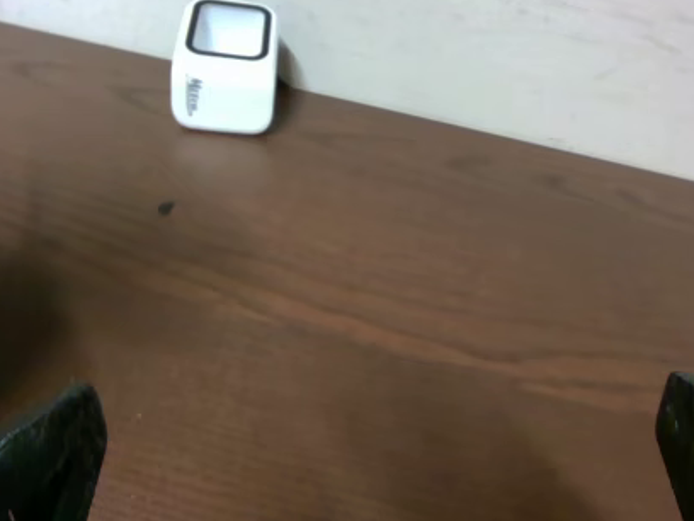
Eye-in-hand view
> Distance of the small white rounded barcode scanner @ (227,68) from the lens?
46.7 centimetres
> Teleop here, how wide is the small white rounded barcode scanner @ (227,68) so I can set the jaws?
8.9 centimetres
